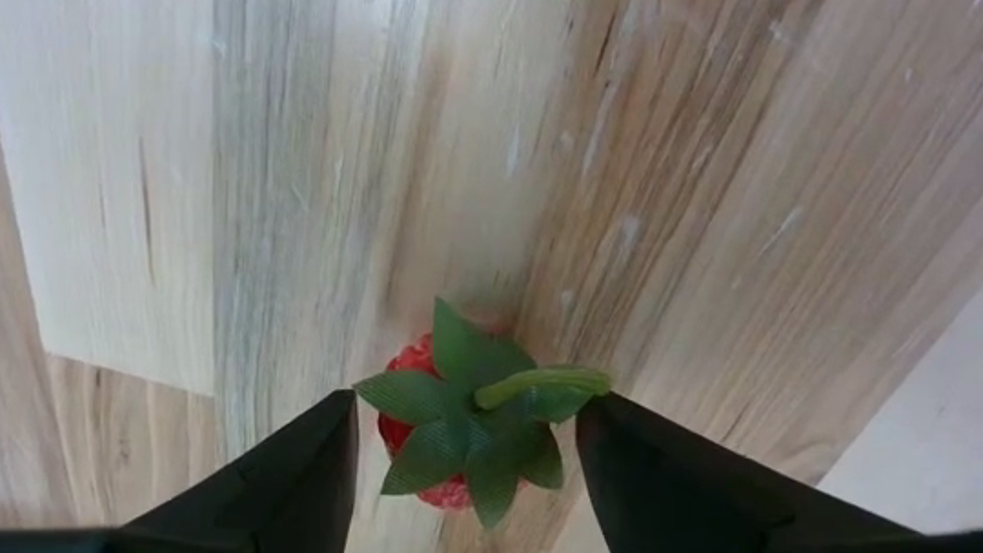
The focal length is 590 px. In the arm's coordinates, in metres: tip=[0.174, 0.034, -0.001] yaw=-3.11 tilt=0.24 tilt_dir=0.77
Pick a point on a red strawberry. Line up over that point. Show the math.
Red strawberry: at (459, 428)
Where the gripper would land: (464, 414)
Gap right in the picture ≈ -0.001 m
Gap up in the picture ≈ 0.006 m, after correcting for the viewing angle (in raw pixels, the point is below the landing spot)
Picture right, in the arm's axes = (cos(yaw), sin(yaw)) = (cos(-3.11), sin(-3.11)) = (-1.000, -0.032)
Picture up, in the arm's axes = (-sin(yaw), cos(yaw)) = (0.032, -1.000)
Move = gap right · picture right + gap up · picture up = -0.001 · (-1.000, -0.032) + 0.006 · (0.032, -1.000) = (0.001, -0.006) m
New position = tip + move = (0.174, 0.034) + (0.001, -0.006) = (0.175, 0.028) m
Length of the move = √(0.001² + (-0.006)²) = 0.006 m
Lined up to begin with (within 0.02 m)? 0.006 < 0.02, so yes
